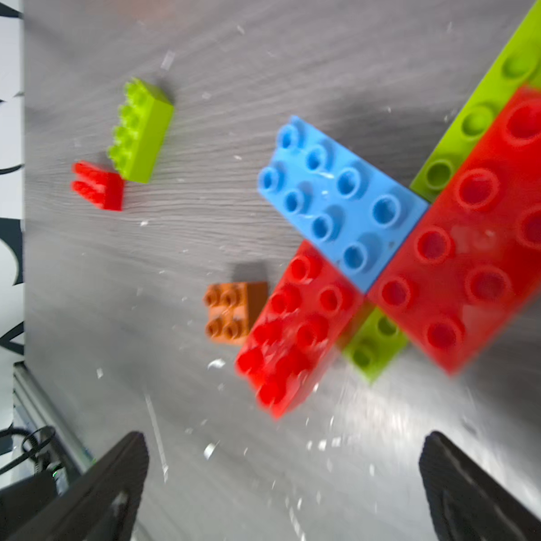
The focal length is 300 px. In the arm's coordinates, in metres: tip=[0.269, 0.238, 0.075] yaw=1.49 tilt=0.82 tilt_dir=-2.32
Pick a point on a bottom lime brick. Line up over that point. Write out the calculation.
Bottom lime brick: pixel (378, 341)
Where the gripper would land: (376, 389)
Offset right in the image ~ 0.013 m
Offset up in the image ~ 0.027 m
Image right, in the arm's axes = (cos(yaw), sin(yaw)) = (cos(1.49), sin(1.49)) = (0.081, 0.997)
Image up, in the arm's axes = (-sin(yaw), cos(yaw)) = (-0.997, 0.081)
Move = offset right * image right + offset up * image up = 0.013 * (0.081, 0.997) + 0.027 * (-0.997, 0.081) = (-0.026, 0.015) m
Target = tip + move = (0.269, 0.238) + (-0.026, 0.015) = (0.243, 0.253) m
Length of the move = sqrt((-0.026)**2 + 0.015**2) = 0.030 m
Already lined up (within 0.02 m)? 0.030 >= 0.02, so no
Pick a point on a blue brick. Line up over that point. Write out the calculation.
Blue brick: pixel (355, 213)
Where the gripper would land: (376, 389)
Offset right in the image ~ 0.009 m (measured in the arm's xy plane; from this camera angle, the point appears left of the landing spot)
Offset up in the image ~ 0.070 m
Image right, in the arm's axes = (cos(yaw), sin(yaw)) = (cos(1.49), sin(1.49)) = (0.081, 0.997)
Image up, in the arm's axes = (-sin(yaw), cos(yaw)) = (-0.997, 0.081)
Move = offset right * image right + offset up * image up = 0.009 * (0.081, 0.997) + 0.070 * (-0.997, 0.081) = (-0.069, 0.015) m
Target = tip + move = (0.269, 0.238) + (-0.069, 0.015) = (0.200, 0.253) m
Length of the move = sqrt((-0.069)**2 + 0.015**2) = 0.071 m
Already lined up (within 0.02 m)? 0.071 >= 0.02, so no
